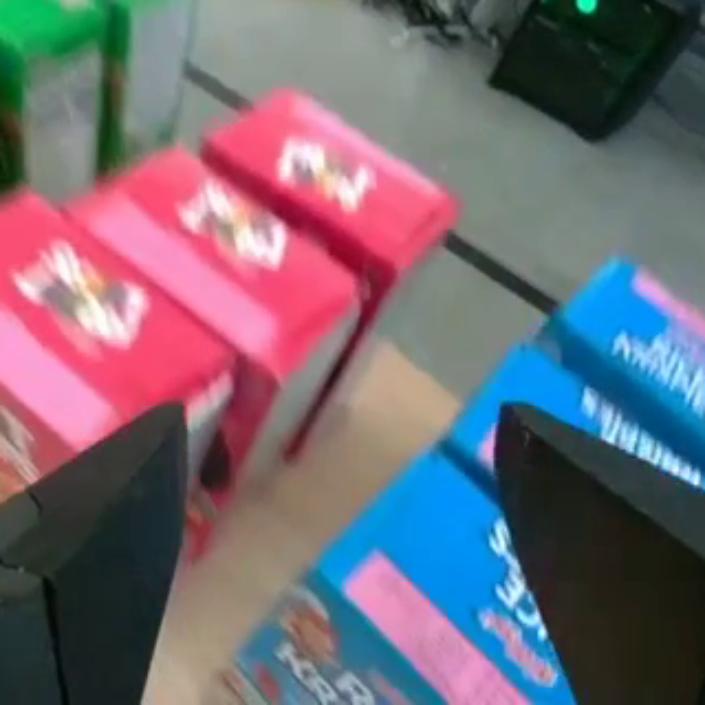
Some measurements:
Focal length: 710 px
**Does the hand have to go higher or lower in its camera image to point at the small red box at x=294, y=155?**
Up

**To get my fingers lined up with the green cereal box at x=9, y=12, which way and how far do I move sideways, in mm? A rough figure will do.**
Left: 97 millimetres

**Along the gripper's pointing direction, would the small red box at x=294, y=155 lie beyond a 200 millimetres advance? Write 1 for yes and 0 for no.**
0

**How deep is the green cereal box at x=9, y=12 relative to the fingertips, in the gripper's pointing direction, in mm? A rough figure will do.**
147 millimetres

**Sideways move to line up with the small red box at x=294, y=155, please. Report lengths in mm. A rough figure will do.**
Left: 7 millimetres

